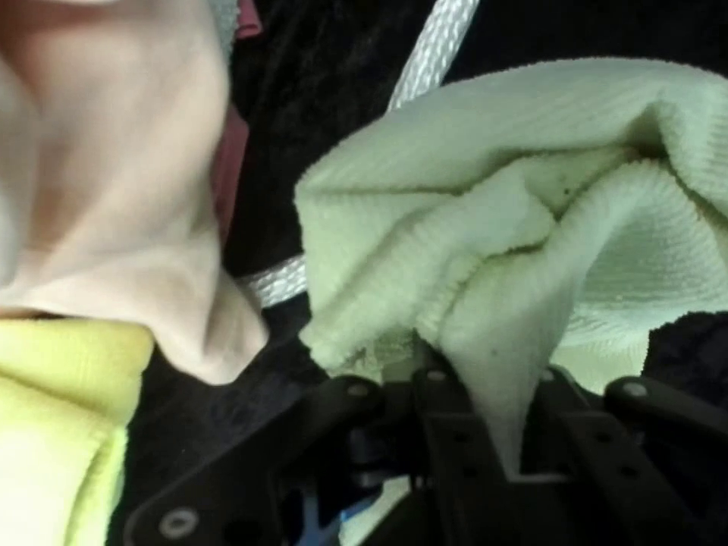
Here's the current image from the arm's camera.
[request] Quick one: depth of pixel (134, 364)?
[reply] ~0.185 metres.
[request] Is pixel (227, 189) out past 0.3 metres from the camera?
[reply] Nope.
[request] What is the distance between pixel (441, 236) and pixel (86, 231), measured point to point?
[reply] ~0.079 metres.
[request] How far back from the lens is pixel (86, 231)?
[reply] ~0.124 metres.
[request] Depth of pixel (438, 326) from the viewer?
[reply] ~0.128 metres.
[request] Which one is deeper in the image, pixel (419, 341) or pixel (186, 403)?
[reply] Pixel (186, 403).
